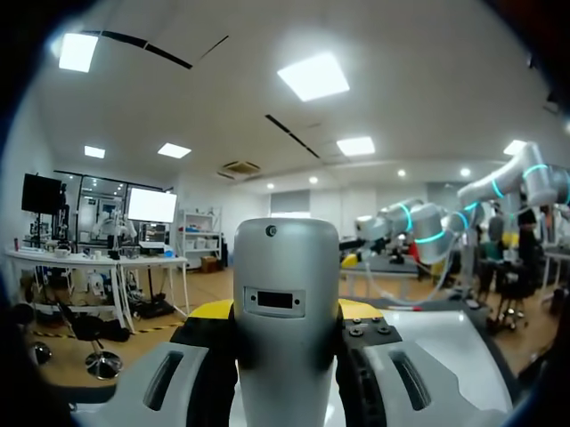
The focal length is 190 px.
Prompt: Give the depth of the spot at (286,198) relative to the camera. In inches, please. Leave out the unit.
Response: 229.0

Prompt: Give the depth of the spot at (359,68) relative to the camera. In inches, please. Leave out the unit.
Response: 53.9

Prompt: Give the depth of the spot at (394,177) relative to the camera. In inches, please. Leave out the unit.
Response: 164.1

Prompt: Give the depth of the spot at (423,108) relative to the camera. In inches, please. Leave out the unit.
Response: 67.6

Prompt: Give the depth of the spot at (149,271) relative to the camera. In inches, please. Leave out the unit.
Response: 70.0

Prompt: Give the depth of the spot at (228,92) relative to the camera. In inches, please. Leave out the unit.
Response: 70.7

